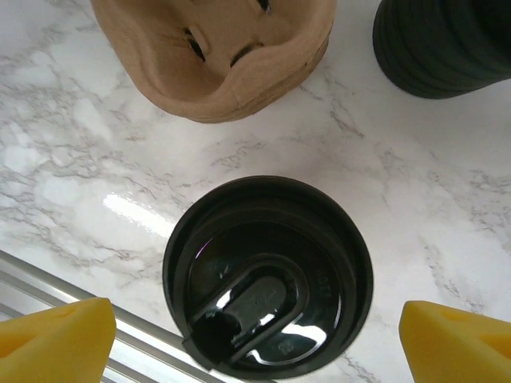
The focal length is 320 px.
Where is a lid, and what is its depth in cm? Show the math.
Location: (268, 270)
Edges: (172, 315), (363, 240)
Apparent span = √((363 − 172)² + (315 − 240)²) = 205 px
Physical span ≈ 8.1 cm
Depth = focal length × physical span / apparent span = 320 × 8.1 / 205 = 12.6 cm
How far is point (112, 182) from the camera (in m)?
0.250
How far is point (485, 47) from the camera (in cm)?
12.4
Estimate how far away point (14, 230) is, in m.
0.266
